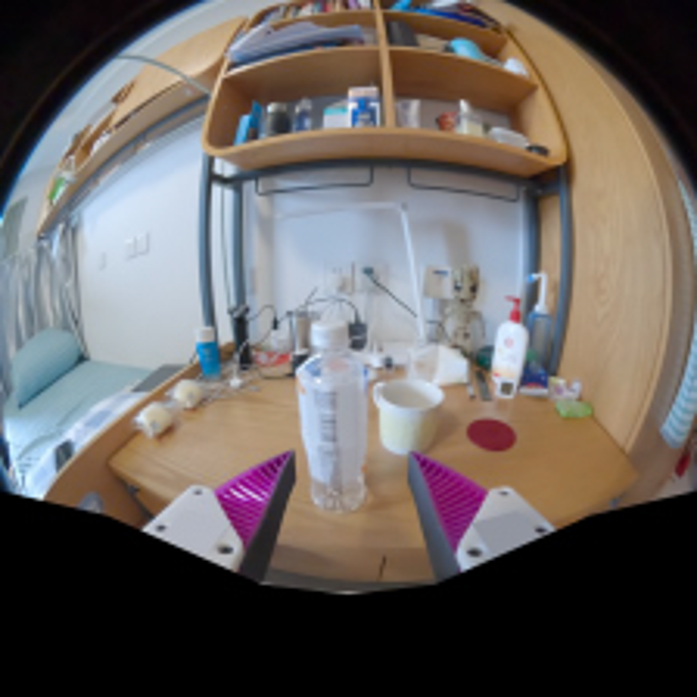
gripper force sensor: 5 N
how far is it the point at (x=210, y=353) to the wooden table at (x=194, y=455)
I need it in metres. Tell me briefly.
That's roughly 0.253 metres.
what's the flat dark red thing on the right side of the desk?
It's a round, flat disc that looks like a coaster.
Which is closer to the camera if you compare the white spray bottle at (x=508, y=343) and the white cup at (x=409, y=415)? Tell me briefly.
The white cup is closer to the camera.
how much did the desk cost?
Can't tell from a photo.
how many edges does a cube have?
A cube has 12 edges.
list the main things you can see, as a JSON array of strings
["plastic bottle", "mug", "red disc", "pump bottle", "desk", "shelf", "bed", "pillow", "cables", "gripper fingers"]
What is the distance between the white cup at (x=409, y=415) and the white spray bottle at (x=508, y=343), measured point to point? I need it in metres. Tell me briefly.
Roughly 0.320 metres.
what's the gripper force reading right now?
5 N
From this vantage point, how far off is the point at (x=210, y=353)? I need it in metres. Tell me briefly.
About 0.526 metres from the camera.
